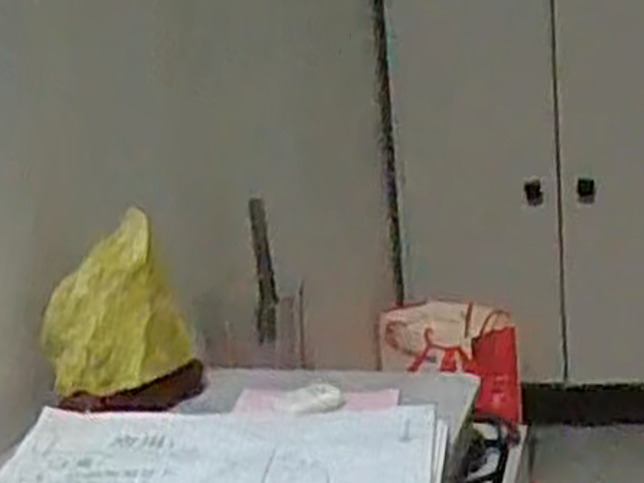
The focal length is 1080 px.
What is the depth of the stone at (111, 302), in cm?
86.5
